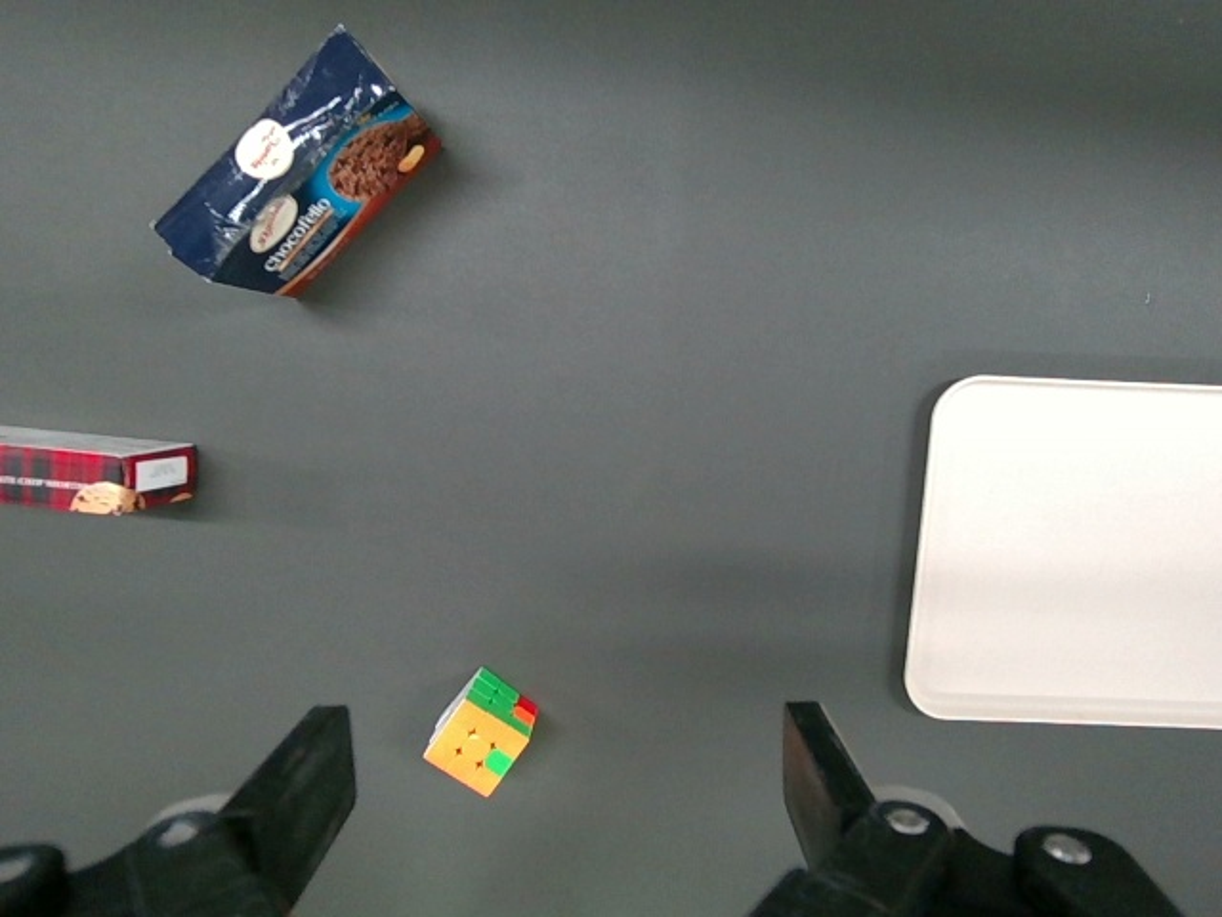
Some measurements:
**What would you say the width of the colour cube is? Measure in centimetres. Leave out the unit.**
5.9

**If you measured straight from the pale pink tray at pixel (1070, 554) to the colour cube at pixel (482, 728) with a ruler, what would you get? Measure in centimetres. Leave out the unit.**
45.4

**Of the dark blue cookie bag and the pale pink tray, which has the smaller depth?**
dark blue cookie bag

